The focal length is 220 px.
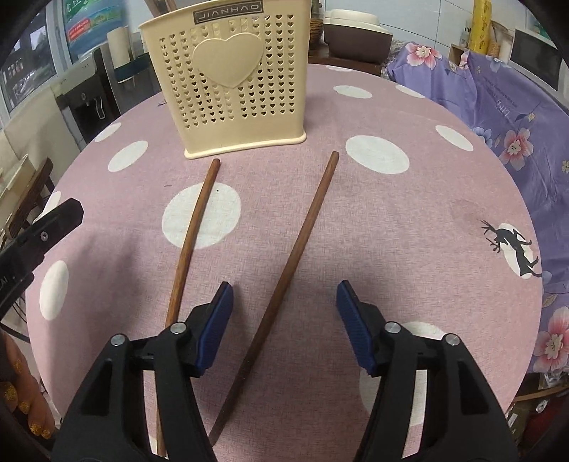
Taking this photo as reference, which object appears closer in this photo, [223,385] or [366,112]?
[223,385]

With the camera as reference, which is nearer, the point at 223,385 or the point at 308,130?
the point at 223,385

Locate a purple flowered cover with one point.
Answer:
[498,103]

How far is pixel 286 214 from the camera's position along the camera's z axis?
0.528 ft

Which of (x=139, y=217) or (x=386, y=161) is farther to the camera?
(x=386, y=161)

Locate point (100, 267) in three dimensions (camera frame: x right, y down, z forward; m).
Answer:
(-0.160, 0.033, 0.136)

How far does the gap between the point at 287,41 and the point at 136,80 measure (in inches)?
33.43

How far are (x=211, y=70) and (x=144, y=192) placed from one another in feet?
0.433

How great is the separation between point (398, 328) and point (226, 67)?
20.5 centimetres

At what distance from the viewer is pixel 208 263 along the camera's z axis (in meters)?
0.139

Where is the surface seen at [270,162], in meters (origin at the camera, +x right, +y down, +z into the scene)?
(-0.014, -0.062, 0.197)

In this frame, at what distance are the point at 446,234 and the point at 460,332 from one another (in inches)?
3.19

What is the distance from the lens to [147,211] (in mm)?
169

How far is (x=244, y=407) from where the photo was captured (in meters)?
0.087

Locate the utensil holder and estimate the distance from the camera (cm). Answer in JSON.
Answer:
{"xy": [228, 76], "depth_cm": 14.5}

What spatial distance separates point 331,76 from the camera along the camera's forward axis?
37.7 cm

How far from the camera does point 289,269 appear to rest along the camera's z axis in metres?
0.131

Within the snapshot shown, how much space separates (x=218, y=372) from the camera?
0.099 meters

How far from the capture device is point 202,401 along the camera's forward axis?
3.44 inches
